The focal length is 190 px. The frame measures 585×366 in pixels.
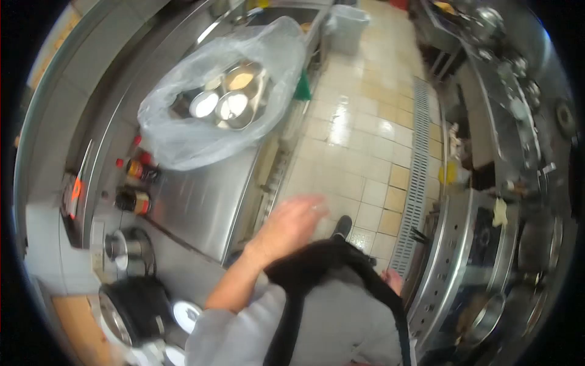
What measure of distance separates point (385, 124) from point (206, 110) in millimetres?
1507

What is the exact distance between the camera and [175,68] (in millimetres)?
419

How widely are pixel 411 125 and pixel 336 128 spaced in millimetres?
771

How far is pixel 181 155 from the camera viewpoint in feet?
1.80

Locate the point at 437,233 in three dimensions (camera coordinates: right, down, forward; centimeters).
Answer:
(82.5, 32.9, 84.5)

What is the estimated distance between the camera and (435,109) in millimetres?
1497

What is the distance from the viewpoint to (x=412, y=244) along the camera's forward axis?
1315mm

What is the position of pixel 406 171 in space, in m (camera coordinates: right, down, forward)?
(0.974, -0.056, 1.481)

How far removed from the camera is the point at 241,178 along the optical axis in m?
0.77

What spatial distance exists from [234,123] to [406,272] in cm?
162.8

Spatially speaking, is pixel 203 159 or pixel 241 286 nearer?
pixel 241 286

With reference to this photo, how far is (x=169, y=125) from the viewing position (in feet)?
1.61

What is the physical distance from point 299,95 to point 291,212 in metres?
1.09

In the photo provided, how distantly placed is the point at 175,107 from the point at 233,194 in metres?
0.42

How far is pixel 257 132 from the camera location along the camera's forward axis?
570 mm

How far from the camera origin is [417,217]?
138.5 cm

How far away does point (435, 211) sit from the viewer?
1.36 metres

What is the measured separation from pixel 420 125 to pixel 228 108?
176.2 cm

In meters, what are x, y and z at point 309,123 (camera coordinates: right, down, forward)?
(0.097, -0.476, 1.589)
